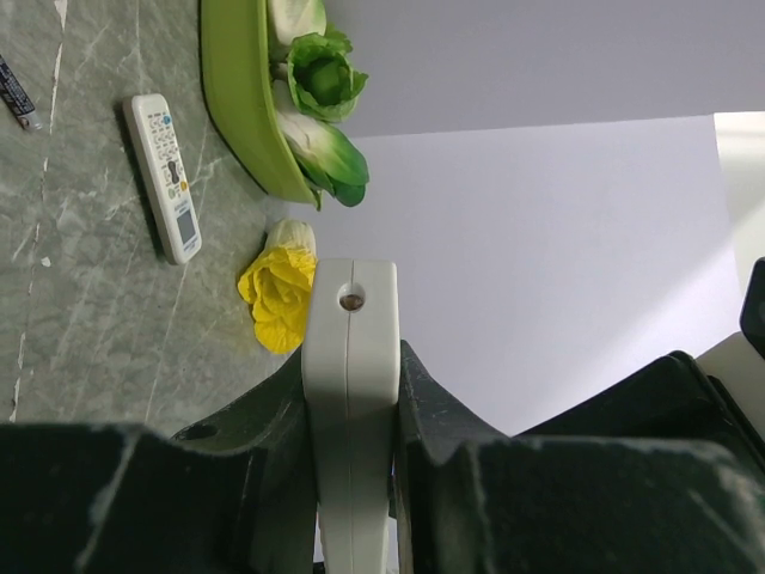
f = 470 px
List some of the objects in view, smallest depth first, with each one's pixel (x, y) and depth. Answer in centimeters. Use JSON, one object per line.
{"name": "white remote control", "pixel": [148, 117], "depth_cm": 34.3}
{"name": "green plastic basket", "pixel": [237, 80], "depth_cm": 48.3}
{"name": "green artificial bok choy", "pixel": [329, 162], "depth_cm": 61.0}
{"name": "yellow artificial vegetable", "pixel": [277, 285], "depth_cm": 62.9}

